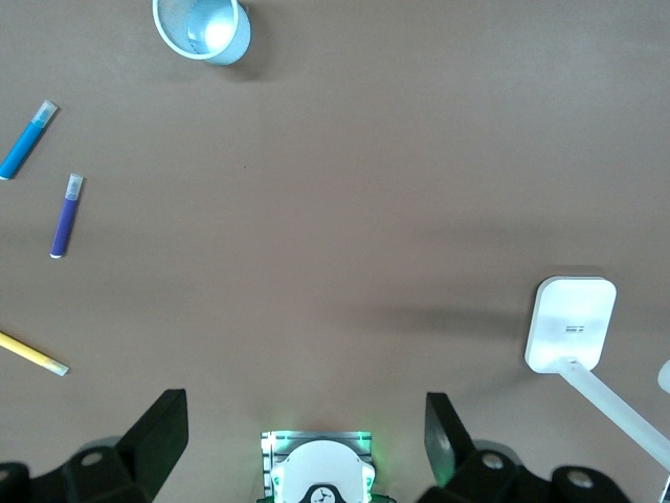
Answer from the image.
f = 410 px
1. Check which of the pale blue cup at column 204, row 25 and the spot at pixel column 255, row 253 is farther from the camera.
spot at pixel column 255, row 253
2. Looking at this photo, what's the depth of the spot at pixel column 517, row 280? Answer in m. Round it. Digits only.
0.63
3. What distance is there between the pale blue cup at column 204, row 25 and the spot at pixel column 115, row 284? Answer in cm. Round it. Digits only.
40
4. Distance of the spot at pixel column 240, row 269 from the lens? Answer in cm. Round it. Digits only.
62
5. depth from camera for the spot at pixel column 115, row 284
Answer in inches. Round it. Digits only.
25
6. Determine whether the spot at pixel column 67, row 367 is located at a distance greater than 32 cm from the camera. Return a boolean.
true
